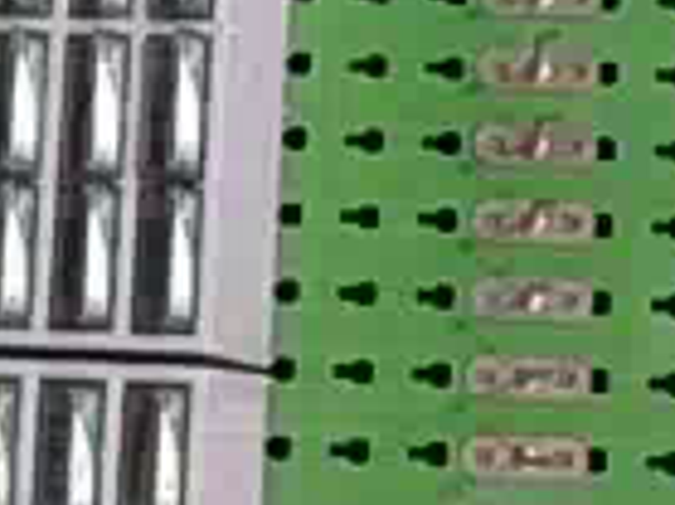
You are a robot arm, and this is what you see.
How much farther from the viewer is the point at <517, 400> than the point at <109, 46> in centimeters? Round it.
It's 9cm farther away.
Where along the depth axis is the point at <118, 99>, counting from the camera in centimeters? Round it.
55cm from the camera.
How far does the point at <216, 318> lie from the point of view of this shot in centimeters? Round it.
Roughly 54cm from the viewpoint.
